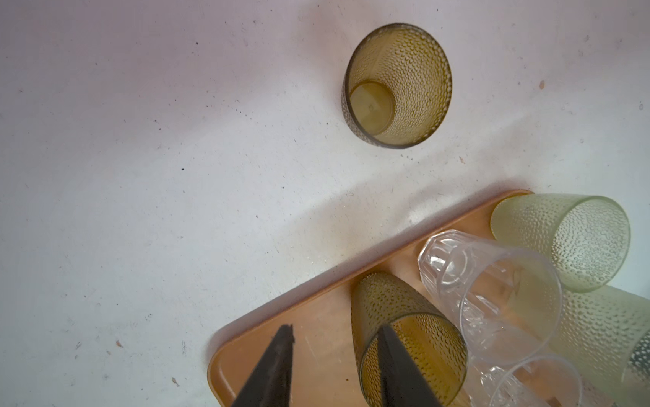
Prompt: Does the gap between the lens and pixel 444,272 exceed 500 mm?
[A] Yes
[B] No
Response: B

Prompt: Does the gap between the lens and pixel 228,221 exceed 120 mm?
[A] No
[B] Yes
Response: B

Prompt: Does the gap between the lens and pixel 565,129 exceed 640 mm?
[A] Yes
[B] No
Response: B

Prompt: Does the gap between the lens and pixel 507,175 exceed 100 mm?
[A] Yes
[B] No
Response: A

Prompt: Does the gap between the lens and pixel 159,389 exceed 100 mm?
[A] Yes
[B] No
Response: A

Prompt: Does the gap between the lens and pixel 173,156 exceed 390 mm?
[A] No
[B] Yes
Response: A

